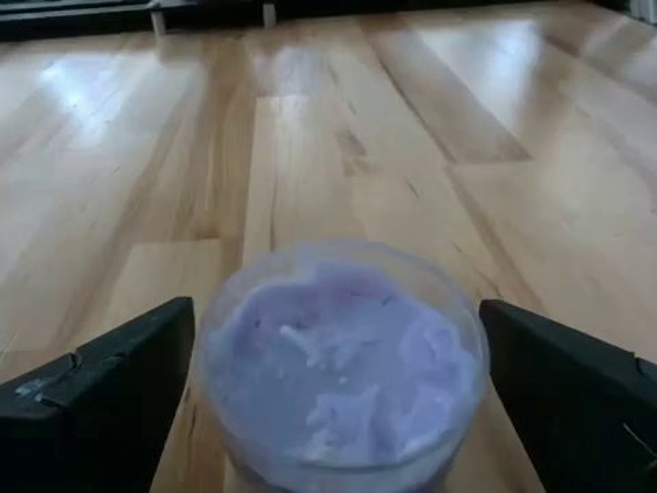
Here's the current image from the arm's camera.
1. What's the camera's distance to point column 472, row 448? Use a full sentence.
The camera is separated from point column 472, row 448 by 4.2 inches.
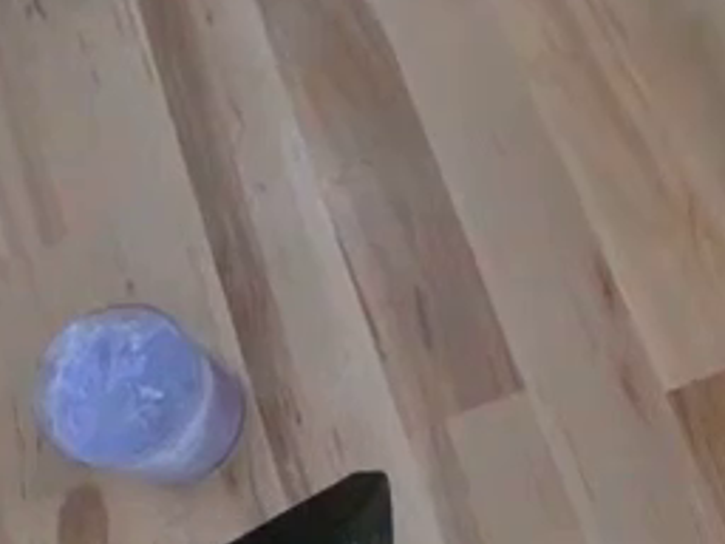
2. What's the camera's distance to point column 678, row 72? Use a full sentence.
The camera is separated from point column 678, row 72 by 13.6 inches.
